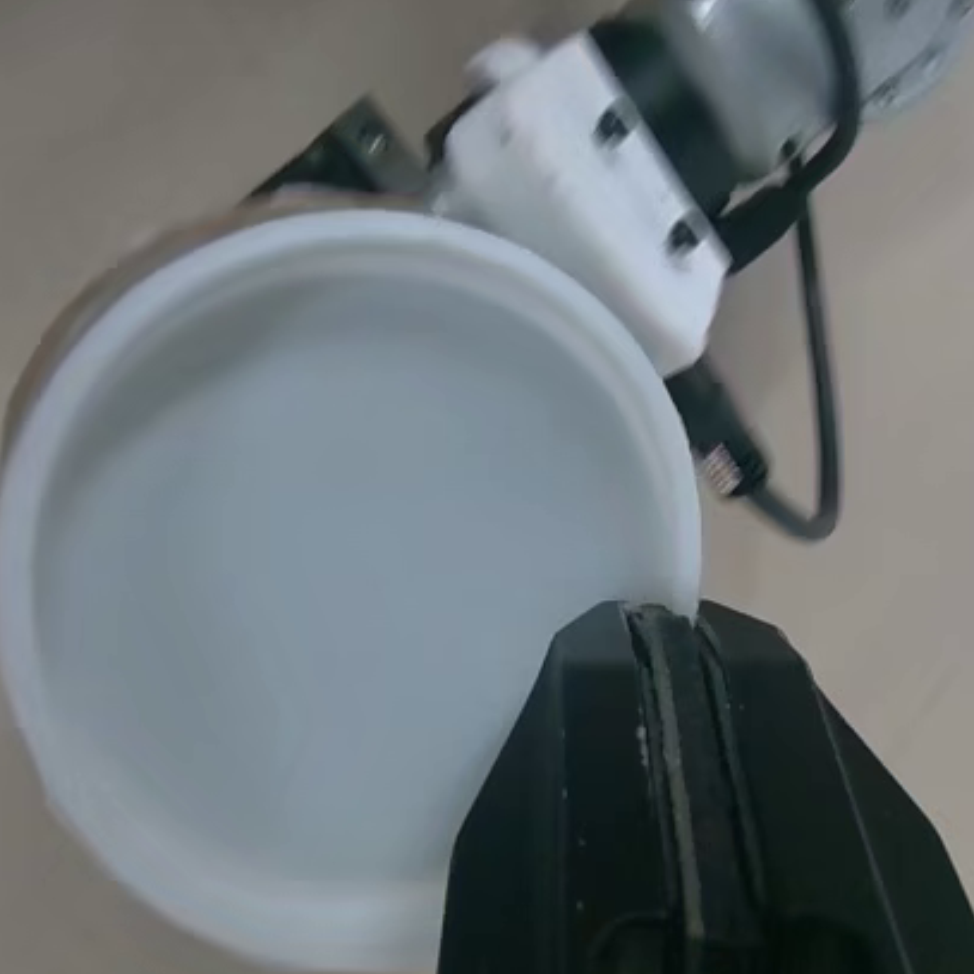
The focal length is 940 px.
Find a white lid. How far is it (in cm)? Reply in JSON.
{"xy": [324, 477], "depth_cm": 9.5}
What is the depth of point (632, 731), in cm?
6.9
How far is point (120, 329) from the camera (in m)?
0.075
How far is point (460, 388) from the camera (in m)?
0.094
